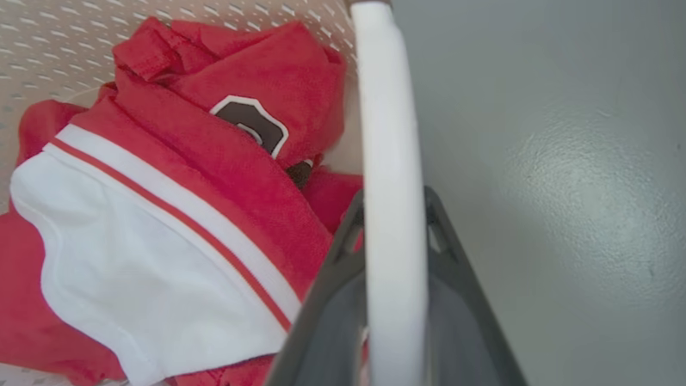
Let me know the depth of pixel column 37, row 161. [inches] about 7.7 in
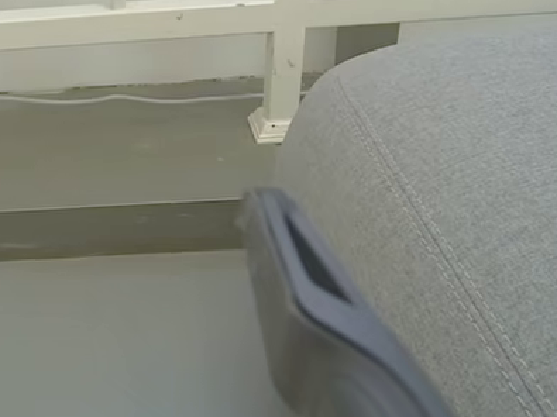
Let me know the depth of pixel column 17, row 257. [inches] about 31.4 in
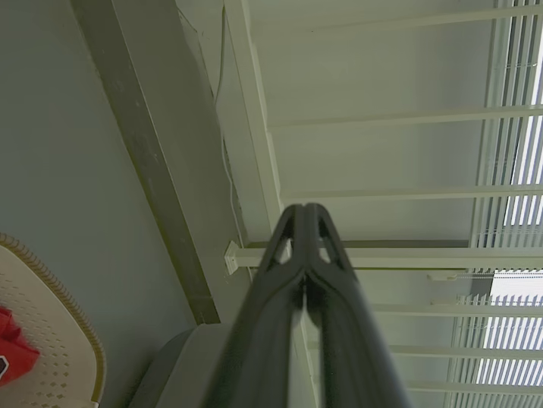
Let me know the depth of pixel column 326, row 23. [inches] about 31.8 in
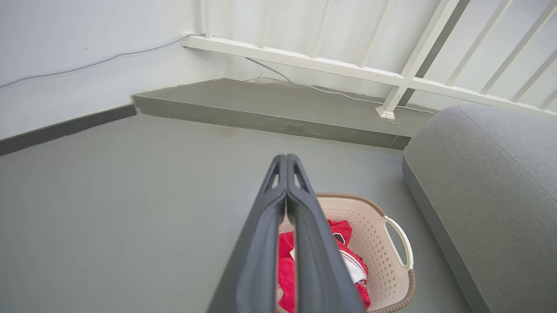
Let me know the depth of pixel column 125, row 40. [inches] about 24.3 in
